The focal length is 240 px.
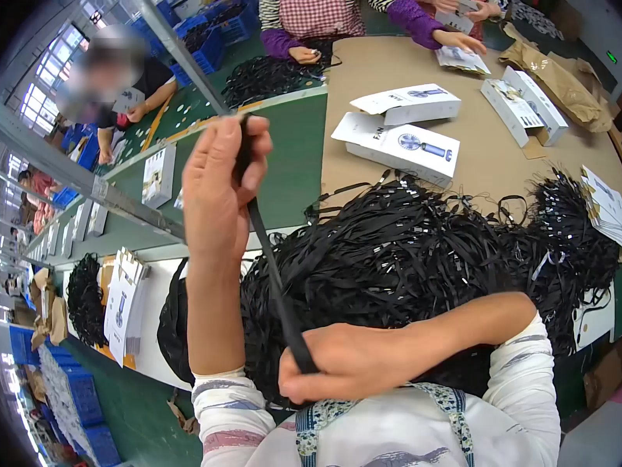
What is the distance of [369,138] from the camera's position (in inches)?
17.42

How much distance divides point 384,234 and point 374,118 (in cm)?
26.4

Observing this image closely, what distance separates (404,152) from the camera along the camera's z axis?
0.41 meters

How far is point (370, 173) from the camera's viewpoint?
46.9cm

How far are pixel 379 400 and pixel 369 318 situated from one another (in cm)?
12.0

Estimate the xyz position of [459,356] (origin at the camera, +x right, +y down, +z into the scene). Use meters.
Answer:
(0.234, 0.196, 0.290)

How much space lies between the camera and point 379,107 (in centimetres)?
40.1

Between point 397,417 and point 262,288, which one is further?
point 262,288

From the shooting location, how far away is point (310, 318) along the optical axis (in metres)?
0.31

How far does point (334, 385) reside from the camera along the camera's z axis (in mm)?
145

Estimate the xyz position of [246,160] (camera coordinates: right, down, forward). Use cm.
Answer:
(-4.9, -5.5, 17.0)

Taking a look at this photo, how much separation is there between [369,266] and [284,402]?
1.070 feet

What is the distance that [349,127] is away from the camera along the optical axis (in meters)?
0.46

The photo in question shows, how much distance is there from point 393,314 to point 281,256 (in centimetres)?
22.0

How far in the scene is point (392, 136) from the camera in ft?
1.43

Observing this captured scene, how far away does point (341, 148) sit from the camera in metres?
0.50

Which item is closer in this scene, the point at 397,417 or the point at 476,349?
the point at 397,417

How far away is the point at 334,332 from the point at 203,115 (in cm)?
91.0

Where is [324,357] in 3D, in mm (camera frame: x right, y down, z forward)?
(8, 87, 152)

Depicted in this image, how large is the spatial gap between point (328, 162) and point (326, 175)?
3.5 centimetres
